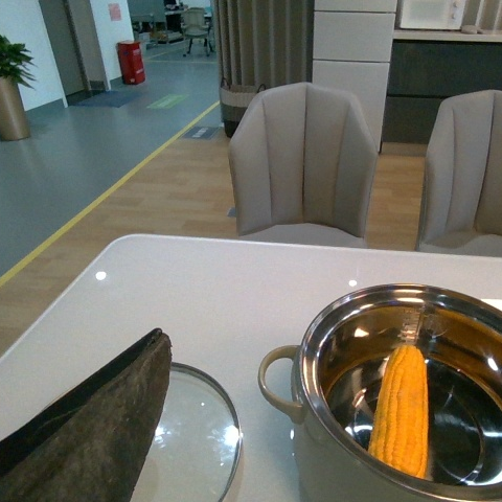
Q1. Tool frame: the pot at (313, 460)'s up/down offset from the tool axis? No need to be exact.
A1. In the wrist camera image, the vertical offset of the pot at (313, 460) from the gripper's pointing line is 0.25 m down.

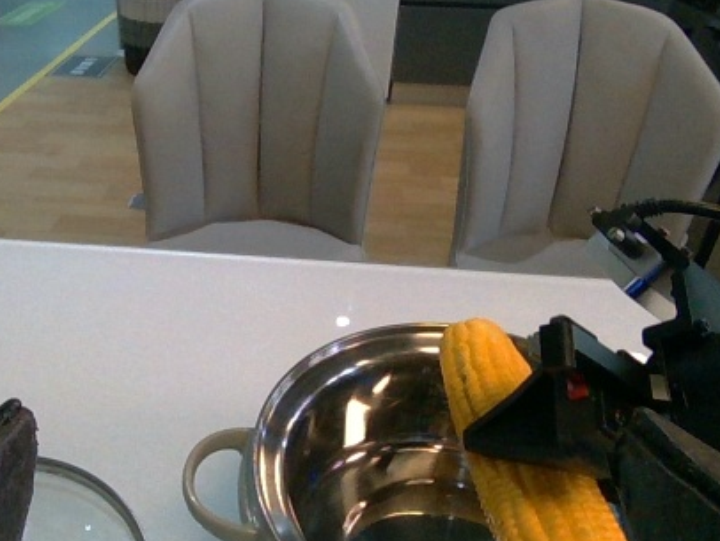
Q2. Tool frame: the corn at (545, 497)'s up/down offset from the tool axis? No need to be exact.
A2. In the wrist camera image, the vertical offset of the corn at (545, 497) from the gripper's pointing line is 0.15 m down.

